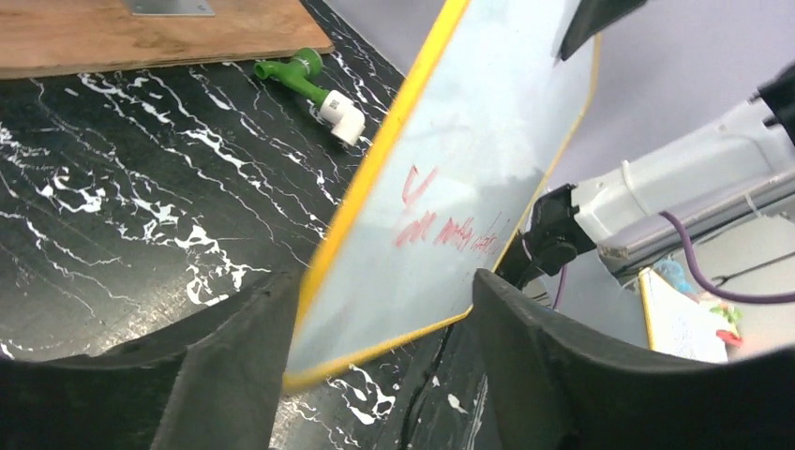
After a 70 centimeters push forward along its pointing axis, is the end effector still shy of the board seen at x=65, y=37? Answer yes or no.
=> no
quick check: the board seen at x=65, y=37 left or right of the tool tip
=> left
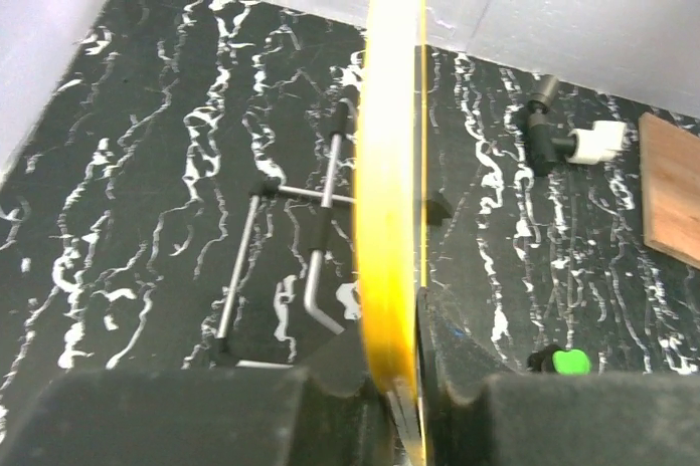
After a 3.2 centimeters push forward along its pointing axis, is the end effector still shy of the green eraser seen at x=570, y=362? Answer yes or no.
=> yes
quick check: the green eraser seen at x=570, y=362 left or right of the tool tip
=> right
